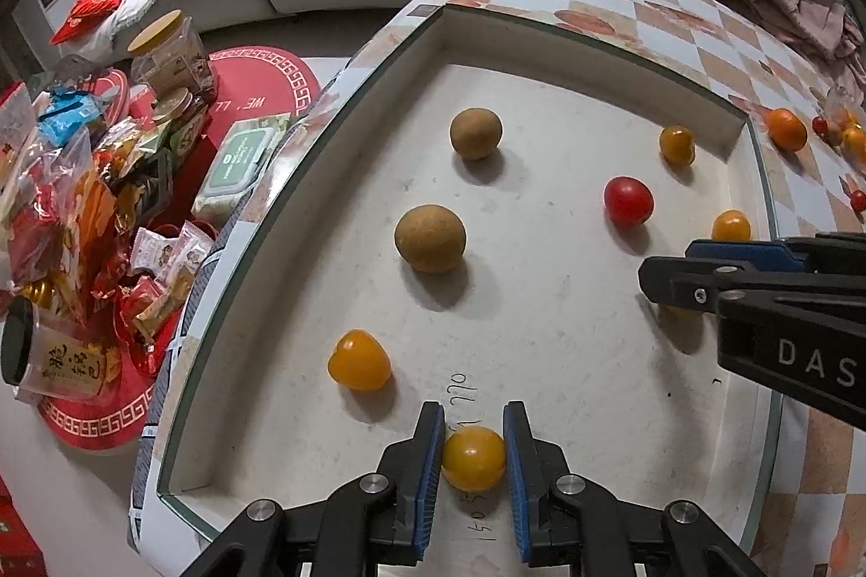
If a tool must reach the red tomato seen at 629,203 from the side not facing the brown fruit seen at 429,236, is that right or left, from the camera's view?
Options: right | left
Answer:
right
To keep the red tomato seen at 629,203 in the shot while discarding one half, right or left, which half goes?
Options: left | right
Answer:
left
